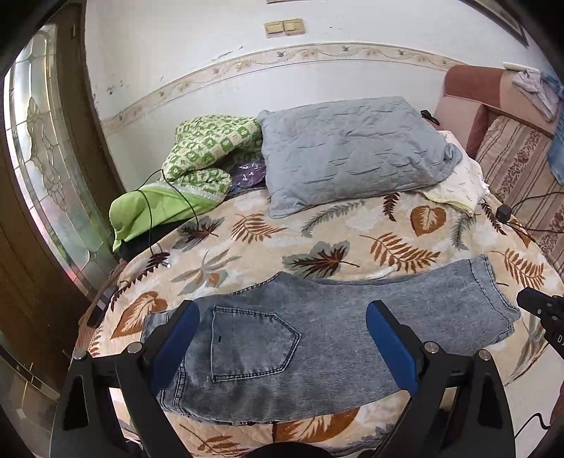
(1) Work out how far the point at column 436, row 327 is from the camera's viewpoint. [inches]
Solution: 9.8
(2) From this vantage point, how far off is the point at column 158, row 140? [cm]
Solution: 92.6
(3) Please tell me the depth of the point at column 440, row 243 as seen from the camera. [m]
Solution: 0.414
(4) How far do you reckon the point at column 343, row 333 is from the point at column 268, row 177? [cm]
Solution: 51.4
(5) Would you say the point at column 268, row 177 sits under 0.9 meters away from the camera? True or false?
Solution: true
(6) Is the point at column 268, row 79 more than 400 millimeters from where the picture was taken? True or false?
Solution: true
